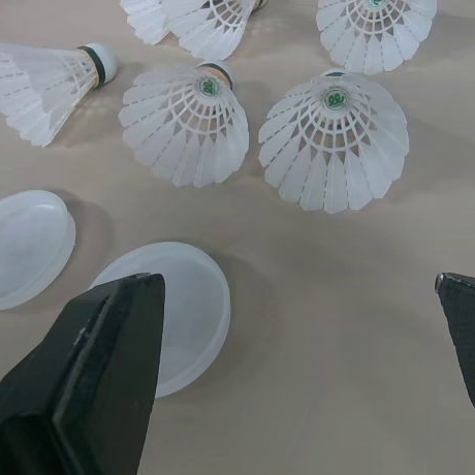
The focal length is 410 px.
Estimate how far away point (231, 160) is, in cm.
19.4
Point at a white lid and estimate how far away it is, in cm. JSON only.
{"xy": [197, 307], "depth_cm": 15.0}
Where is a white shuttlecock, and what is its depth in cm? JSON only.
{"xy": [37, 85], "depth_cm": 22.8}
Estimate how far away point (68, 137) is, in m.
0.228
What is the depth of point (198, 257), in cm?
16.3
